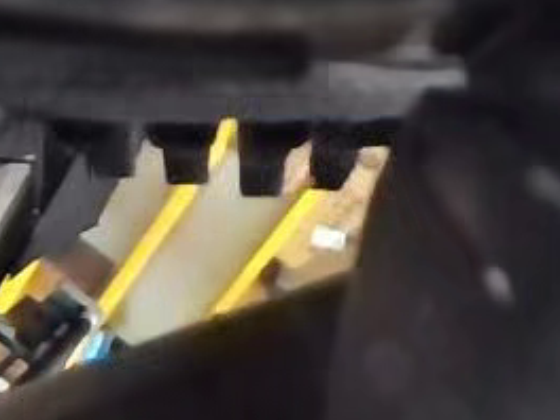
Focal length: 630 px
What's the camera's distance to the surface at 92,374? -> 7.8 cm
What's the camera's distance to the surface at 289,9? -> 5.2 cm
What's the camera's distance to the surface at 463,158? -> 5.0 cm
What's the camera's distance to the surface at 457,344? -> 5.1 cm
